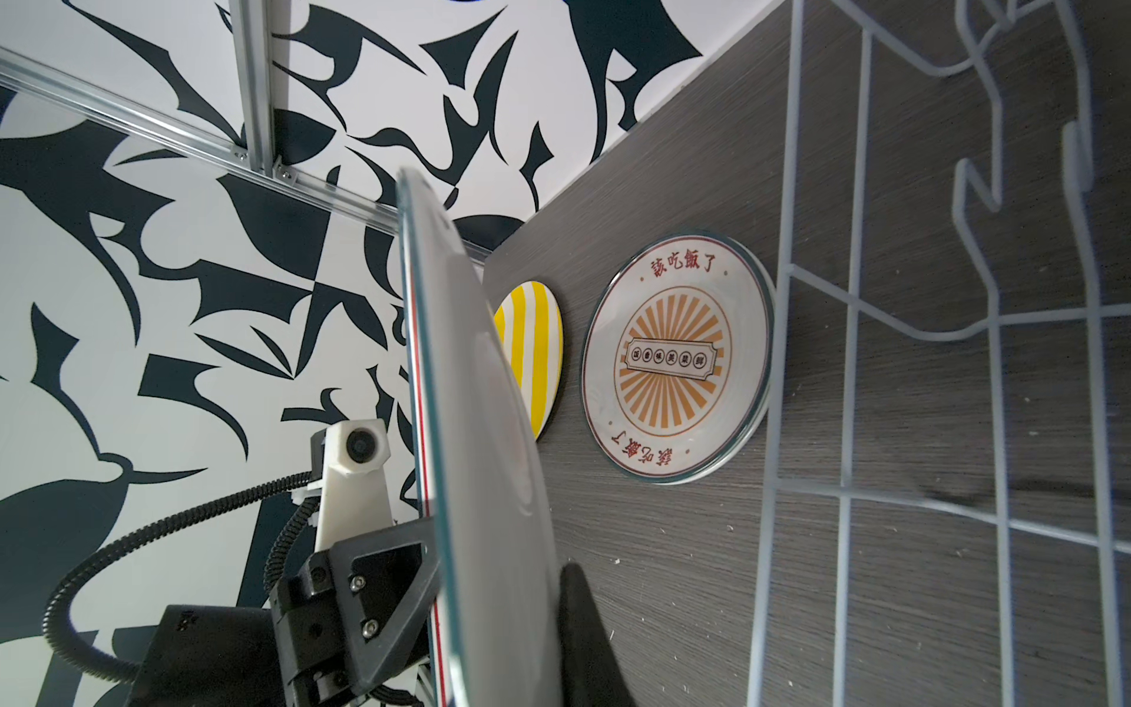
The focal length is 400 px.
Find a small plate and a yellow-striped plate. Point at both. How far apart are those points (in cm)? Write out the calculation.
Small plate: pixel (677, 344), depth ≈ 35.0 cm
Yellow-striped plate: pixel (528, 317), depth ≈ 60.3 cm
Difference in the image plane ≈ 15.1 cm
Depth difference = 60.3 - 35.0 = 25.3 cm
Distance = √(difference in the image plane² + depth difference²) = √(15.1² + 25.3²) = 29.5 cm
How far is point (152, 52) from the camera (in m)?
0.495
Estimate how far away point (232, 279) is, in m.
0.634
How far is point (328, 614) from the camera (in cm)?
20.7
